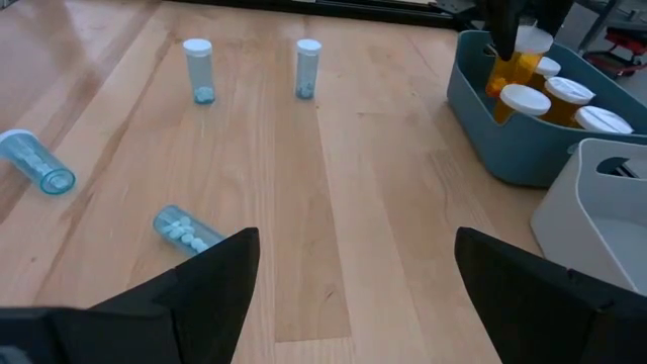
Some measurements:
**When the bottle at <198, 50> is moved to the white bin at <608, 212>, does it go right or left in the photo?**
Right.

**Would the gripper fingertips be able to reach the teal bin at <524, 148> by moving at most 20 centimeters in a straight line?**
Nope.

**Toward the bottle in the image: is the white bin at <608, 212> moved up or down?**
Up.

